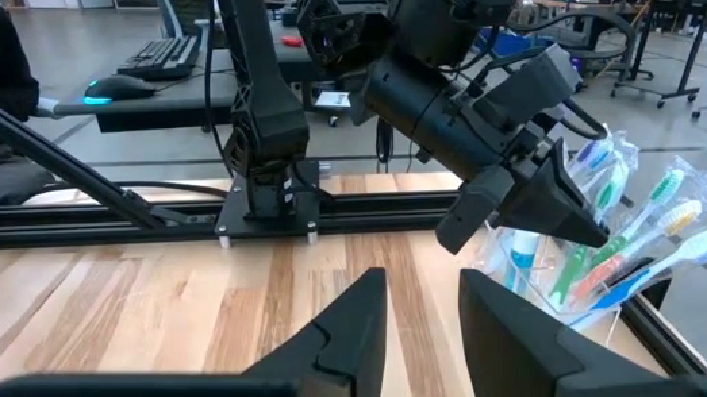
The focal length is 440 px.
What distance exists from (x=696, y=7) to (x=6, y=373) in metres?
5.235

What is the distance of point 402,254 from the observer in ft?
1.730

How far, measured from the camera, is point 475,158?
30.4cm

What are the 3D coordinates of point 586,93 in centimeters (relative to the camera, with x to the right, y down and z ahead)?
(248.6, -112.0, 454.2)

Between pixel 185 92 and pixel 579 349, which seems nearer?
pixel 579 349

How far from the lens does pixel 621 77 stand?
4563 millimetres

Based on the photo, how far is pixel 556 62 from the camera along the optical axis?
270mm

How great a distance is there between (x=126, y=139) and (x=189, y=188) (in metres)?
2.914

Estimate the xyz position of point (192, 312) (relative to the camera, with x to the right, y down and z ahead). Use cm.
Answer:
(-16.0, 11.5, 44.6)

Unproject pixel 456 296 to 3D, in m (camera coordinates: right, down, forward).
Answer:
(0.110, 0.105, 0.459)

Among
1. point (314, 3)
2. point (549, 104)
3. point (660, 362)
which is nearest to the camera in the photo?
point (549, 104)

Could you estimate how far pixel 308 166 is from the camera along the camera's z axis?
667mm

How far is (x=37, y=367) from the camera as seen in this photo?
0.388 metres

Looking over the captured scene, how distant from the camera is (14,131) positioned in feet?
1.605

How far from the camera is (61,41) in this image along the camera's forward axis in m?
4.966

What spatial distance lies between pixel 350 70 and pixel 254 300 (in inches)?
10.09

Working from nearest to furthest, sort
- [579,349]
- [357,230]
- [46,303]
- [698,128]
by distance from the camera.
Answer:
[579,349] < [46,303] < [357,230] < [698,128]

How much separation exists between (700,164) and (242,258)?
3579 mm

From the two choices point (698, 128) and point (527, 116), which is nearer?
point (527, 116)

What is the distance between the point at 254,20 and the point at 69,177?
275 millimetres

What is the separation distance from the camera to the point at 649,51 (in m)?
4.989

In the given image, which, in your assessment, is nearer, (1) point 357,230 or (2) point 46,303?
(2) point 46,303

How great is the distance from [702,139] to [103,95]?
4.124 m
